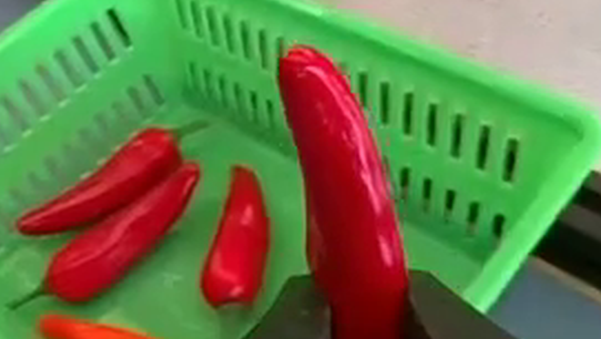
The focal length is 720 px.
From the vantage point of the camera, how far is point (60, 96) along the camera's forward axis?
21.6cm

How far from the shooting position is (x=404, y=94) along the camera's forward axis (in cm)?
18.1

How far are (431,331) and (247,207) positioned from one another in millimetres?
127

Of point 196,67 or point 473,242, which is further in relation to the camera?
point 196,67

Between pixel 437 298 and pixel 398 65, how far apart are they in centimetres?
9.4

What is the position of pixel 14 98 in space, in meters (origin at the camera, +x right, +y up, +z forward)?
(-0.083, 0.020, 0.206)

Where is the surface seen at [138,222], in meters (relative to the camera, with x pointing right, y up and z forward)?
(-0.047, -0.015, 0.207)

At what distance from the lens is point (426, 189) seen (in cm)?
19.8

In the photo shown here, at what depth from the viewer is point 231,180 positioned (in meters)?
0.219

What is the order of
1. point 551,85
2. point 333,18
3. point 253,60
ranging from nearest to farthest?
point 333,18 < point 253,60 < point 551,85

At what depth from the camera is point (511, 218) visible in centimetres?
17.8

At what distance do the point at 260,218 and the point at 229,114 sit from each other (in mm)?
49

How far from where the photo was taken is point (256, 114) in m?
0.231

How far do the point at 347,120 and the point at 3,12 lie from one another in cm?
27.2

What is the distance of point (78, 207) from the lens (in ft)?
0.699

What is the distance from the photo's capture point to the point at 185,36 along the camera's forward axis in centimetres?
23.1

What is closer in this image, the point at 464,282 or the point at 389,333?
the point at 389,333
